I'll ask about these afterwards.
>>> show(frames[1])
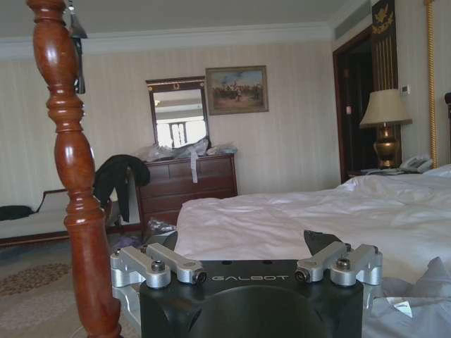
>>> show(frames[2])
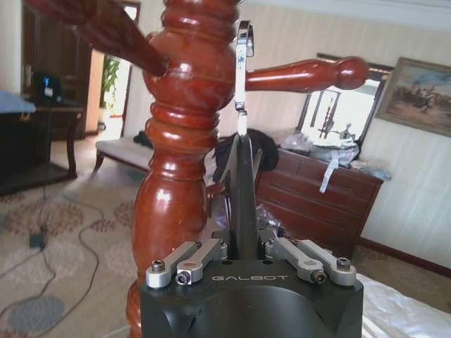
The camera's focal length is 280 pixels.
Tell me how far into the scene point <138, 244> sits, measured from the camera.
1.0ft.

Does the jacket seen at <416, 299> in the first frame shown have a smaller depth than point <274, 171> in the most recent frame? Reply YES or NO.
YES.

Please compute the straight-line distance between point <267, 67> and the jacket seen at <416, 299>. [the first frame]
12.0ft.

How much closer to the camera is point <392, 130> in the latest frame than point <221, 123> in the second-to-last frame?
2.8ft.

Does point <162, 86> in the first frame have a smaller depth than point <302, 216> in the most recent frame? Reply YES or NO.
NO.

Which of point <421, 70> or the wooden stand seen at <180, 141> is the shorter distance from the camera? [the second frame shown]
The wooden stand seen at <180, 141>.

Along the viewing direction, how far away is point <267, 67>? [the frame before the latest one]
12.2ft.

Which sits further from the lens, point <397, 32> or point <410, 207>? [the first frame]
Point <397, 32>.

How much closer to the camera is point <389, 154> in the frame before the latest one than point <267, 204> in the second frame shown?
1.4ft.

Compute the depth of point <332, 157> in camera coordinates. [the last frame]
8.7ft.

